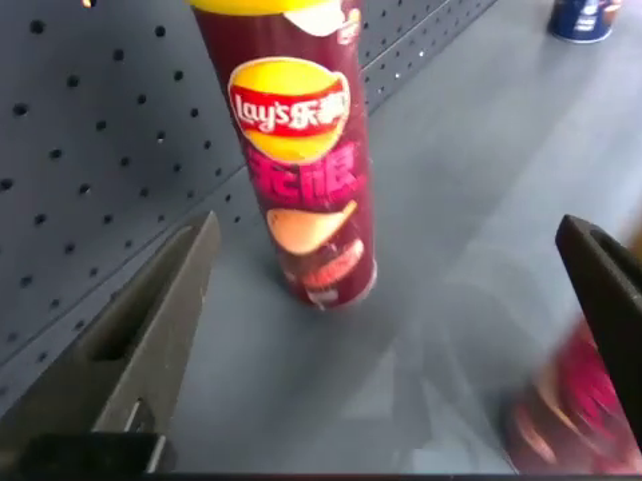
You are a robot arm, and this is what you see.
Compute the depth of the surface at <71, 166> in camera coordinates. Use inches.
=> 10.3 in.
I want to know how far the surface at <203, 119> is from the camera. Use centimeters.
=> 31.1 cm.
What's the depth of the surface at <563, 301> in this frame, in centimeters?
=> 27.4 cm.
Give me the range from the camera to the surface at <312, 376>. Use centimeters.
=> 27.5 cm.
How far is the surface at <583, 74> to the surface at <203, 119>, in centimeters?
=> 37.7 cm.
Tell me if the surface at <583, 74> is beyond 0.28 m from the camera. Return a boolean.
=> True
